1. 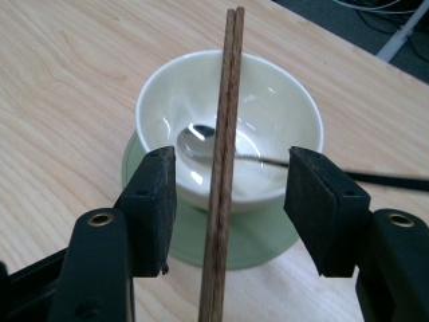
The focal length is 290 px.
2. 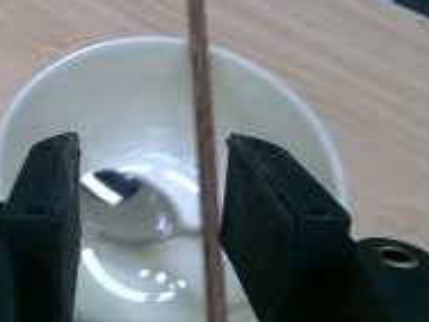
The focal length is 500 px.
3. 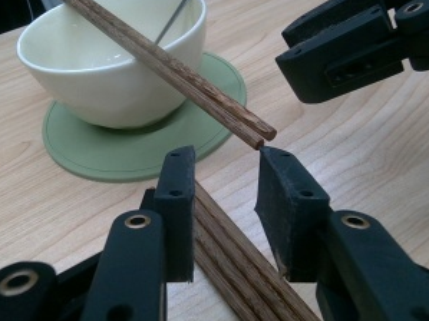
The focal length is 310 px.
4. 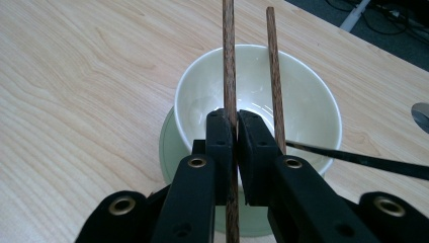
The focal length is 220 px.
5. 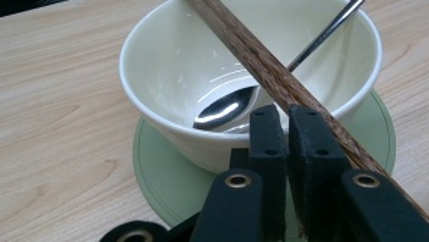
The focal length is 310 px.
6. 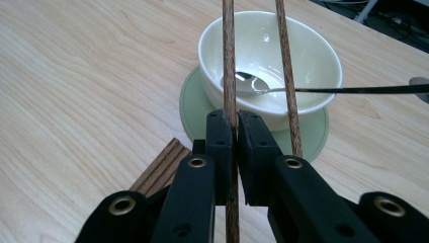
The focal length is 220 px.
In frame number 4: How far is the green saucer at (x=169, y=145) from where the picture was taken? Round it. 20 cm
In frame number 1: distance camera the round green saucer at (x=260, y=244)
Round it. 21 cm
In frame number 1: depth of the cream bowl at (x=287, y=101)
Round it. 22 cm
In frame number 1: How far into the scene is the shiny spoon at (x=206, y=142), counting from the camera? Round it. 23 cm
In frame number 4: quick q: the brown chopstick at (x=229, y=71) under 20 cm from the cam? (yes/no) Yes
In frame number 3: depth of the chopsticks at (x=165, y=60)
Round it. 14 cm
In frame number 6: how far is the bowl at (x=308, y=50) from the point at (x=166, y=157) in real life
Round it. 17 cm
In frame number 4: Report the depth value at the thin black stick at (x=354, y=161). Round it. 13 cm
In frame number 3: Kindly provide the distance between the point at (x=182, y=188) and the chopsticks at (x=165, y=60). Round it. 8 cm
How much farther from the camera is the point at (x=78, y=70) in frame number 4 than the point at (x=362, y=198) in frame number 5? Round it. 18 cm
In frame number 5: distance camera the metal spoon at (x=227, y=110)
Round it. 18 cm
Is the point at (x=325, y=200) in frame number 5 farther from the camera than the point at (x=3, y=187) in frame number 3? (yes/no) No
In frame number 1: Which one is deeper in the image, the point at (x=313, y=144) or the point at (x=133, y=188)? The point at (x=313, y=144)
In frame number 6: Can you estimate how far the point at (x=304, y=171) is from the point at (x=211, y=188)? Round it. 3 cm
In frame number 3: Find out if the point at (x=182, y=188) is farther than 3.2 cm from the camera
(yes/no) Yes
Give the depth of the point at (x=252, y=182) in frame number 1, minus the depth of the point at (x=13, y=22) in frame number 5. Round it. -10 cm
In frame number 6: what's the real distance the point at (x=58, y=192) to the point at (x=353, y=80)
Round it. 34 cm
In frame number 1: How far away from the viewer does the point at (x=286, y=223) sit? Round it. 22 cm
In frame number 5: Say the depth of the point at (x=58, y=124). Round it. 23 cm
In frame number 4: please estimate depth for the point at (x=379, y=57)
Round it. 31 cm
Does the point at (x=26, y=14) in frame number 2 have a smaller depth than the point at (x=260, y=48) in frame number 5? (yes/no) No
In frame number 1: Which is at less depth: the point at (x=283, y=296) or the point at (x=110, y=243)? The point at (x=110, y=243)
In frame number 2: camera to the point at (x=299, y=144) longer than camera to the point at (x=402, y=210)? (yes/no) No
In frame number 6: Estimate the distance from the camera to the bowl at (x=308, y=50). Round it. 21 cm
